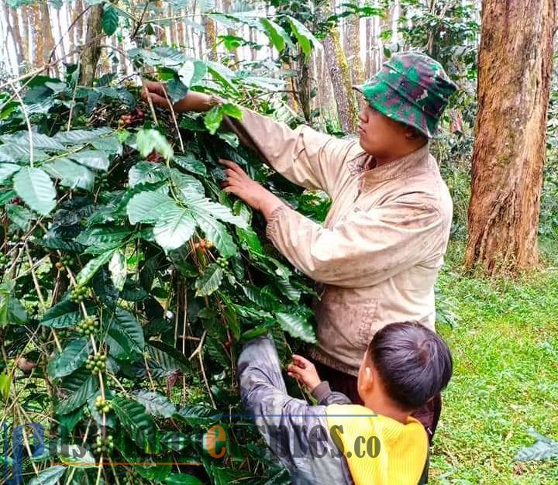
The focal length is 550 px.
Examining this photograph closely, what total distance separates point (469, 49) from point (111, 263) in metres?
5.00

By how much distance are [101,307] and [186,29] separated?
1044 cm

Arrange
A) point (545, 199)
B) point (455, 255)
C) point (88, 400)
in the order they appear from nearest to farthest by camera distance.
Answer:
point (88, 400) → point (455, 255) → point (545, 199)

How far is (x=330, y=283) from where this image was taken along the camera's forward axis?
4.78ft

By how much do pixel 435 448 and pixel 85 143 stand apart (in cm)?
223

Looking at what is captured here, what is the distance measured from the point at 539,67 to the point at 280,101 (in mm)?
3323

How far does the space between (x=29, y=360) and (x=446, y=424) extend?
220cm

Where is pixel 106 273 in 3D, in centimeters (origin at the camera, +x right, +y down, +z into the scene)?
(-36, 6, 116)

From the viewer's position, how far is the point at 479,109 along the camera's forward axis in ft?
14.9

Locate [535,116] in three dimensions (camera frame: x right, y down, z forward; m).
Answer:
(2.05, -1.00, 4.40)

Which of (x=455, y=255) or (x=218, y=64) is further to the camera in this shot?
(x=455, y=255)

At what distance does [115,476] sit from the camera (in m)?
1.13

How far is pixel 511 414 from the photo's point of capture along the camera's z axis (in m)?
2.89

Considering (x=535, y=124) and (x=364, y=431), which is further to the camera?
(x=535, y=124)

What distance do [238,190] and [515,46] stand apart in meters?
3.74

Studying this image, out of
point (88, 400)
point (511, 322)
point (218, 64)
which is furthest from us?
point (511, 322)

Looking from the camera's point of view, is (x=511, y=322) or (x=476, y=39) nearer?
(x=511, y=322)

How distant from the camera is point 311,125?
7.49 ft

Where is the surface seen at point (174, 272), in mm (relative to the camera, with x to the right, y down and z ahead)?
(-247, 71, 1308)

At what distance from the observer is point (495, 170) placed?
4.44m

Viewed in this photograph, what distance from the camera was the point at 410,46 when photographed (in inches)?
229

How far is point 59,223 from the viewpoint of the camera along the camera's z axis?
3.82ft

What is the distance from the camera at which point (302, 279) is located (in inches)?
60.4
